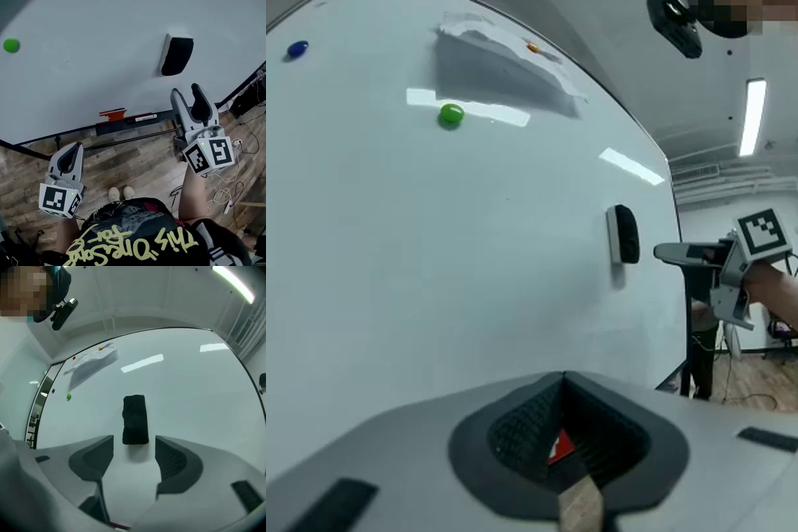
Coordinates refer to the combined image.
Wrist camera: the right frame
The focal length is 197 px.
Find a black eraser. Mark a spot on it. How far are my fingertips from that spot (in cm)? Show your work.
Where the fingertips would meet: at (571, 369), depth ~ 11.0 cm
Black eraser: at (628, 235), depth ~ 34.5 cm
Ahead = object depth - fingertip depth = 34.5 - 11.0 = 23.5 cm
Right of the fingertips ~ 11.9 cm
Down from the fingertips ~ -13.3 cm
Total distance = sqrt(ahead**2 + right**2 + down**2) = sqrt(23.5**2 + 11.9**2 + (-13.3)**2) = 29.5 cm
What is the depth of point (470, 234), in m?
0.193
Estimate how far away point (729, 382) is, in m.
1.786
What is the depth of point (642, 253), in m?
0.442
